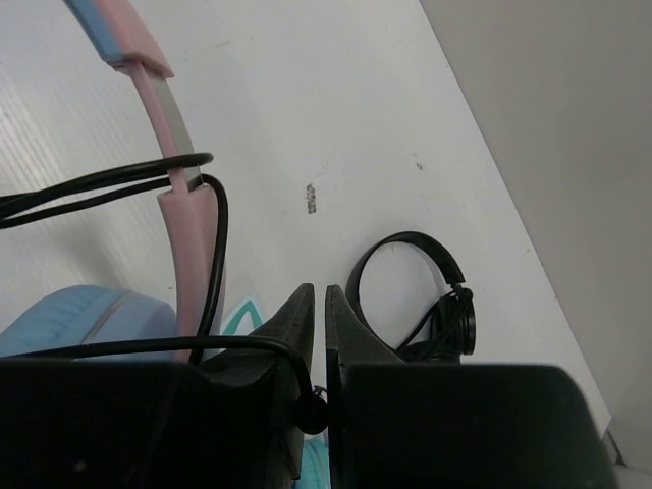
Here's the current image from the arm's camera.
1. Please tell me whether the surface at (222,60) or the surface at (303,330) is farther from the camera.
the surface at (222,60)
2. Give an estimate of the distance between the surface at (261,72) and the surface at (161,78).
roughly 34.1 cm
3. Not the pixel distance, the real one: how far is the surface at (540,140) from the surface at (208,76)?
roughly 41.6 cm
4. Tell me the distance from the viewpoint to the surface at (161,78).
roughly 9.5 cm
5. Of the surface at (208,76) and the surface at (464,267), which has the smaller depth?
the surface at (208,76)
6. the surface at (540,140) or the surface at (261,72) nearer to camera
the surface at (261,72)
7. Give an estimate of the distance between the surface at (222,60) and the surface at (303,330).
roughly 36.4 cm
